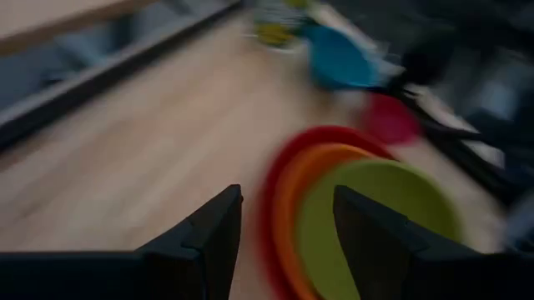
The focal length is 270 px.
Prompt: how far do the fingers have to go forward to get to the green bowl @ (382, 178)
(A) 0.21 m
(B) 0.13 m
Response: (A)

Prompt: Compute the distance along the gripper's forward axis from the finger tips to the red bowl @ (321, 134).
(A) 0.38 m
(B) 0.24 m
Response: (B)

Prompt: Determine if the end effector, advanced 0.1 m along its pointing direction, would still be short of the orange bowl @ (319, 158).
(A) Yes
(B) No
Response: (A)

Prompt: Within 0.032 m, is the end effector aimed at the red bowl @ (321, 134)?
(A) Yes
(B) No
Response: (B)

